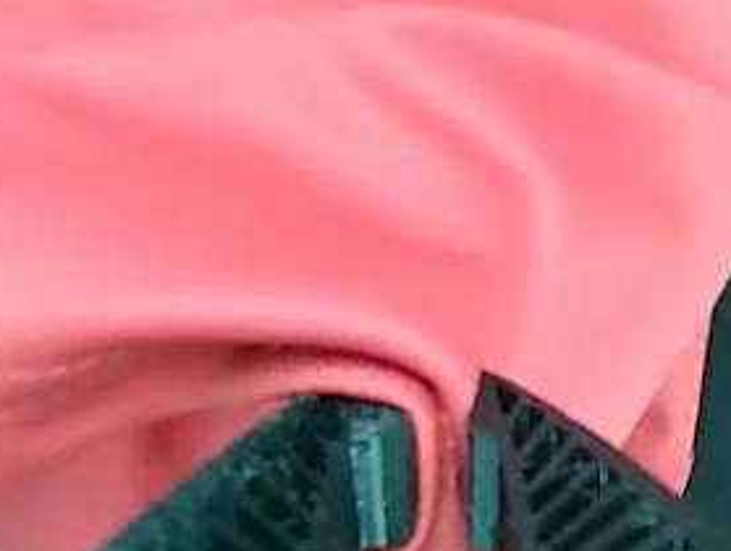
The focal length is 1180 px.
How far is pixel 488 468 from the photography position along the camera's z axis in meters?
0.122

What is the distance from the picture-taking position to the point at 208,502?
108 mm

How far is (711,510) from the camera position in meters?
0.244

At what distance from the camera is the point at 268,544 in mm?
107

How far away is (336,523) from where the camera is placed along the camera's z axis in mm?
112

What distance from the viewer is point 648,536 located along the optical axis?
102 millimetres

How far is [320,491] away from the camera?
0.113 meters

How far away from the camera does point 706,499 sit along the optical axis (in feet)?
0.799

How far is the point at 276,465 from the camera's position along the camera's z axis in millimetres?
116
